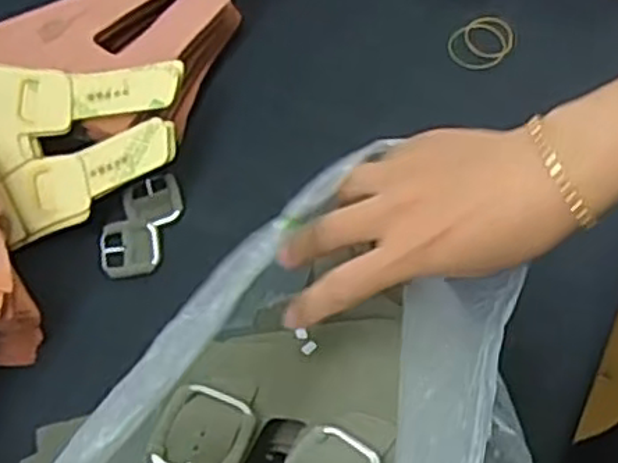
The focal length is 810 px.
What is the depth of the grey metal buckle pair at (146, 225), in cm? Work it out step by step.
Edge pixels: (168, 171), (118, 279)
Physical size ≈ 9.5 cm
Size in the image = √((168 - 118)² + (279 - 171)²) = 119 px
Distance = focal length · physical size / size in the image = 810 · 9.5 / 119 = 64.7 cm
